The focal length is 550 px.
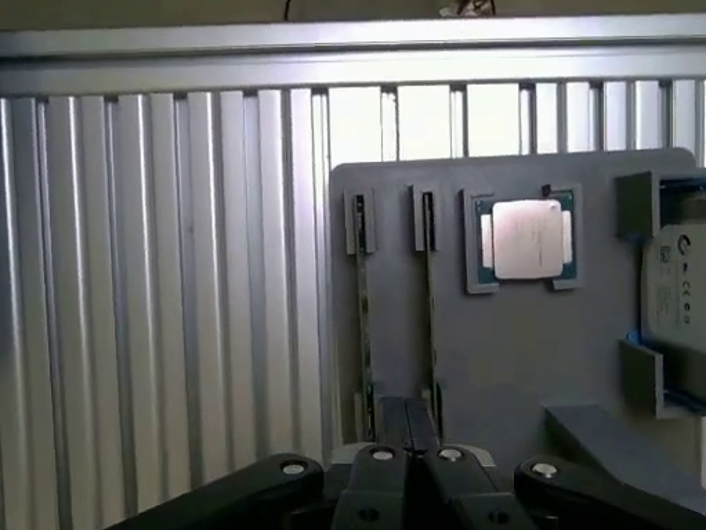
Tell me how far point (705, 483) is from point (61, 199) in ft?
1.366

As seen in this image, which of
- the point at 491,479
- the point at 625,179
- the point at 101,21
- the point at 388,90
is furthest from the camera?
the point at 101,21

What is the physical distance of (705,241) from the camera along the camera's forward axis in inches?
9.58

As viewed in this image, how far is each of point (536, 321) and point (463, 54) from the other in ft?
0.519

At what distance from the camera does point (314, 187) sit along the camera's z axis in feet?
1.030

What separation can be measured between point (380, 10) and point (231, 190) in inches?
39.10

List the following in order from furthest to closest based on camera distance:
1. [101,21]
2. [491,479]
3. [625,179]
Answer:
[101,21], [625,179], [491,479]

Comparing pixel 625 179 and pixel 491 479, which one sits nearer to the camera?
pixel 491 479

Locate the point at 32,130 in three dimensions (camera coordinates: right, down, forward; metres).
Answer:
(-0.185, -0.077, 0.312)

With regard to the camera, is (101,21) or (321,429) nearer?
(321,429)

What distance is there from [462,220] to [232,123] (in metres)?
0.142

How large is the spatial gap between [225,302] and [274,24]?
0.161 m

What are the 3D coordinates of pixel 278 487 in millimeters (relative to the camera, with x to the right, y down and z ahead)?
(-13, 40, 97)

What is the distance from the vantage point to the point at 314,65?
1.014 feet

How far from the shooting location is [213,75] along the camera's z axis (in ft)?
1.016

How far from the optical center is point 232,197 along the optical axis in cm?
31.4

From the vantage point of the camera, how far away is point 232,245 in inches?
12.41

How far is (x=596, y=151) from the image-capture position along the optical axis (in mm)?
310

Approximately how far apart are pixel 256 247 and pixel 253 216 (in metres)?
0.018

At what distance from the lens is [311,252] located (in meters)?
0.315

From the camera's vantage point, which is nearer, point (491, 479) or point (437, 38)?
point (491, 479)

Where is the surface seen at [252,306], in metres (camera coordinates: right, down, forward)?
(-0.059, 0.024, 0.318)

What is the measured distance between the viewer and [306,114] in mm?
311
